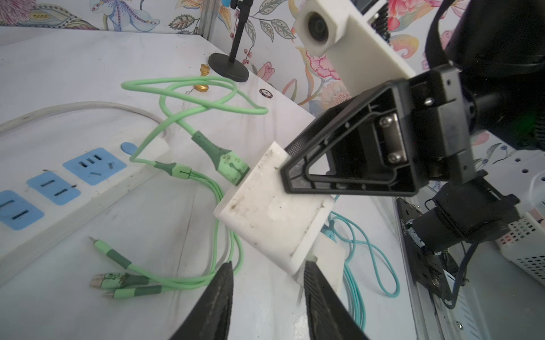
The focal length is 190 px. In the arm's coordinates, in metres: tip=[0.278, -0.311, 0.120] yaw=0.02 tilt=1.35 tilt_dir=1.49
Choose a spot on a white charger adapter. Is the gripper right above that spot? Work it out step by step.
White charger adapter: at (265, 203)
Spot straight below the gripper: (214, 326)
Offset right in the image ~ -0.010 m, after correcting for the viewing angle (in raw pixels, the point is right of the landing spot)
Offset up in the image ~ 0.026 m
Image right, in the arm's axes = (cos(yaw), sin(yaw)) = (cos(0.02), sin(0.02)) = (1.000, 0.020)
Image up, in the arm's axes = (-sin(yaw), cos(yaw)) = (-0.020, 1.000)
Move = offset right * image right + offset up * image up = -0.010 * (1.000, 0.020) + 0.026 * (-0.020, 1.000) = (-0.011, 0.026) m
New position = tip + move = (0.278, -0.311) + (-0.011, 0.026) = (0.267, -0.285) m
Distance to move = sqrt((-0.011)**2 + 0.026**2) = 0.028 m
Lined up (within 0.02 m)? 0.028 >= 0.02, so no
